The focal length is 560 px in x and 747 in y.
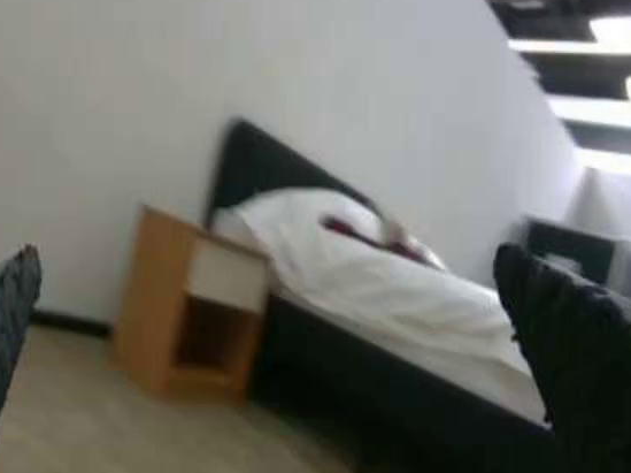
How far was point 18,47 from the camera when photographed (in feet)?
5.277

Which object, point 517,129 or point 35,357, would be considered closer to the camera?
point 35,357

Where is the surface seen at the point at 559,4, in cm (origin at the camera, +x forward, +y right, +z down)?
(620.5, 242.2, -175.7)

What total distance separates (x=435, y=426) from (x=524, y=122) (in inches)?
122.96

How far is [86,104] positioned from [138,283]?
0.496 m

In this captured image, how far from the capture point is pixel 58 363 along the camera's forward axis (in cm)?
153.4

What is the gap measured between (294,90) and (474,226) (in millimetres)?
1912

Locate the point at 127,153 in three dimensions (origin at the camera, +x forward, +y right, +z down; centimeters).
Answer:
(194.5, -67.5, -22.5)

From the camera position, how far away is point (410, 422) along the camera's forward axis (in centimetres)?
166.9

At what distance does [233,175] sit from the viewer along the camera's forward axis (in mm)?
2307

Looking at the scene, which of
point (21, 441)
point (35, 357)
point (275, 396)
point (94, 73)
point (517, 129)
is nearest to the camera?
point (21, 441)

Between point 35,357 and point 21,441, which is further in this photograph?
point 35,357

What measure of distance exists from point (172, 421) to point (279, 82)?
1.323m

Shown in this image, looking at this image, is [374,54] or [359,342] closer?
[359,342]

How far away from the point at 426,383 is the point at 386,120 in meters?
1.638

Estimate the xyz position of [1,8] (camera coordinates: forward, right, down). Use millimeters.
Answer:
(1555, -926, -510)

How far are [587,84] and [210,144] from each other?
6.045 metres

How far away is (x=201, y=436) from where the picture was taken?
148.4 cm

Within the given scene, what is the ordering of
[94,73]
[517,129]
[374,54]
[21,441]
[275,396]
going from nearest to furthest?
[21,441], [94,73], [275,396], [374,54], [517,129]

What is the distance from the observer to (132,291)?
1.734 metres

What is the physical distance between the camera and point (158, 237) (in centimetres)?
170.7

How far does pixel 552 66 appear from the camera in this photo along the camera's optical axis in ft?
23.439

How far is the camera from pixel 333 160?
2804mm
